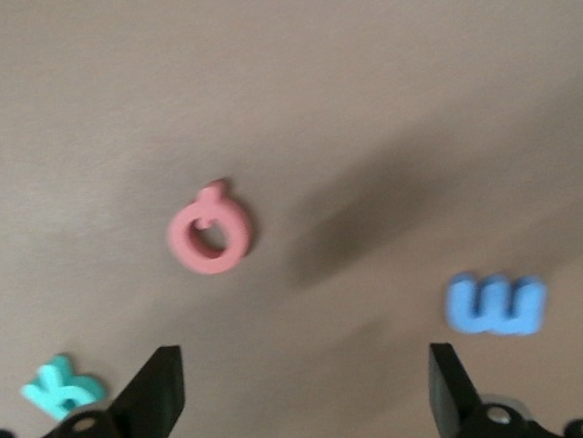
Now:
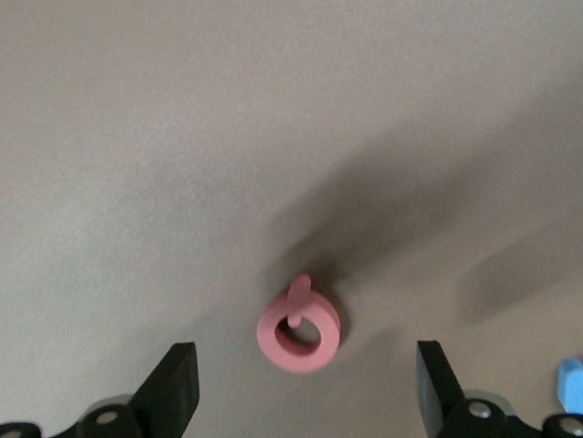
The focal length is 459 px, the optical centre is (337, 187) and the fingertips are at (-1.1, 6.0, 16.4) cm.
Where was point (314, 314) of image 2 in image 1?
[226, 219]
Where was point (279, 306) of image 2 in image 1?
[193, 208]
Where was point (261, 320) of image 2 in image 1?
[174, 221]
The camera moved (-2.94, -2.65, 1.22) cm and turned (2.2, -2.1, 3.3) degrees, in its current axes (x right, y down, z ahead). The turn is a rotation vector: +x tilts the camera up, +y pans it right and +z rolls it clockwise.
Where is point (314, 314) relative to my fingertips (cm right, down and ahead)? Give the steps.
Same point in image 1: (226, 219)
Lens distortion: small
With the camera's turn undone = (226, 219) rotated by (-2.2, 2.1, -3.3) degrees = (246, 242)
Shift in y = 242 - 314 = -72 px
Pixels from centre = 242 - 187 = 55 px
Depth = (focal length · move down - pixels from centre · move ahead) / shift = (459 · (-2.65) - 55 · 1.22) / (-72) = (-1216.35 - 67.1) / (-72) = -1283.45 / (-72) = 17.8 cm
Right of the camera = (x - centre x) · depth / focal length = (314 - 337) · 17.8 / 459 = -0.9 cm
Down from the camera = (y - centre y) · depth / focal length = (314 - 187) · 17.8 / 459 = 4.9 cm
Offset = (right, down, depth) - fingertips = (-0.9, 4.9, 17.8) - (-1.1, 6.0, 16.4) = (0.2, -1.1, 1.4) cm
Is that point where the fingertips would close? no
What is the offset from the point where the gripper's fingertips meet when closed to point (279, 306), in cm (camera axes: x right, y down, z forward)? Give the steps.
Same point in image 1: (193, 208)
Lens distortion: small
With the camera's turn undone = (193, 208) rotated by (-2.2, 2.1, -3.3) degrees = (213, 233)
Shift in y = 233 - 306 = -73 px
Pixels from centre = 233 - 187 = 46 px
Depth = (focal length · move down - pixels from centre · move ahead) / shift = (459 · (-2.65) - 46 · 1.22) / (-73) = (-1216.35 - 56.12) / (-73) = -1272.47 / (-73) = 17.4 cm
Right of the camera = (x - centre x) · depth / focal length = (279 - 337) · 17.4 / 459 = -2.2 cm
Down from the camera = (y - centre y) · depth / focal length = (306 - 187) · 17.4 / 459 = 4.5 cm
Offset = (right, down, depth) - fingertips = (-2.2, 4.5, 17.4) - (-1.1, 6.0, 16.4) = (-1.1, -1.5, 1.0) cm
Is that point where the fingertips would close? maybe
